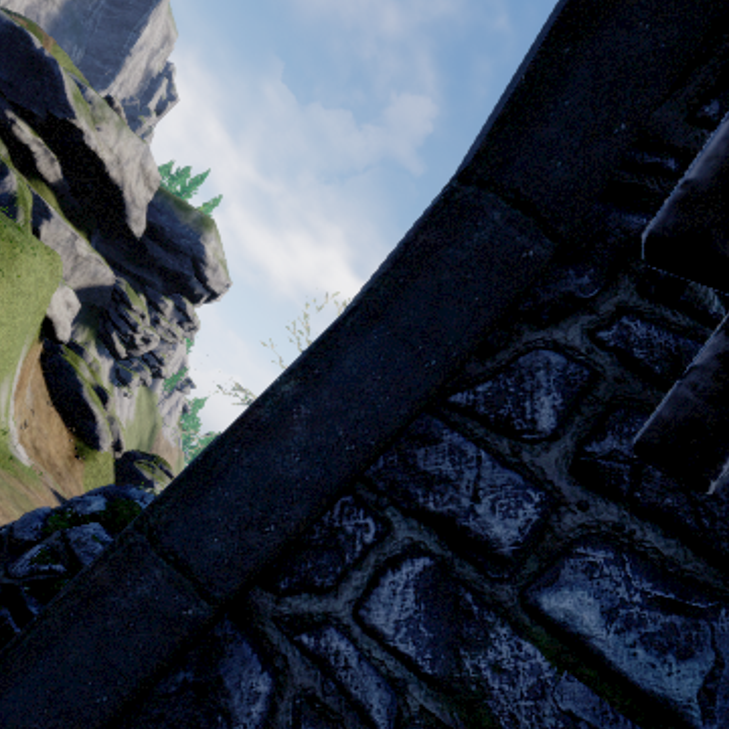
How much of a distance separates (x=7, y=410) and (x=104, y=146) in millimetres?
51753

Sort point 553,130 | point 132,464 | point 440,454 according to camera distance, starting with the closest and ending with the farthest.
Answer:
point 440,454, point 553,130, point 132,464

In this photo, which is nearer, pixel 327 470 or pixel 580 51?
pixel 327 470

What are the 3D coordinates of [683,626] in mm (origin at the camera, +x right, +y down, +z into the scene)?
(701, 595, 1477)

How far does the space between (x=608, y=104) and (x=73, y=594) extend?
2080 millimetres

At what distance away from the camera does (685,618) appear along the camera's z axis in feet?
4.88

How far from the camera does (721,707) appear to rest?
136 centimetres

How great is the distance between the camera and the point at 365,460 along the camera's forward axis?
195 cm

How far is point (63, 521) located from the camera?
14.9ft

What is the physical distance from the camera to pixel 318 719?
1548 mm

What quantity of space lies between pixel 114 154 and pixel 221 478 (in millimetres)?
77673

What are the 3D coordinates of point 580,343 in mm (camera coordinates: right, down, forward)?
(593, -39, 1952)

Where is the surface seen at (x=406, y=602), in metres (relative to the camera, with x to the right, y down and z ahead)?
(0.11, 0.64, 1.68)

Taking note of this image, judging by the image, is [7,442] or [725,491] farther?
[7,442]

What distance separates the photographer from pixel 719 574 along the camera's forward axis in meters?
1.52

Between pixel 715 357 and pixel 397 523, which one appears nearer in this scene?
pixel 715 357

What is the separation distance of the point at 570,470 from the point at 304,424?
2.39ft

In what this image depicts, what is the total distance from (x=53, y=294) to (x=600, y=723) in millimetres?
33859

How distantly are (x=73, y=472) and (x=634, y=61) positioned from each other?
39547 millimetres

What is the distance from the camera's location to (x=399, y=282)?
6.70ft

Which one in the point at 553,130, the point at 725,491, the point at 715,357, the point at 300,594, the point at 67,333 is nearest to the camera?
the point at 715,357

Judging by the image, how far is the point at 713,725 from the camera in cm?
135

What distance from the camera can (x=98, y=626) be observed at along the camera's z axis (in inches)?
65.3
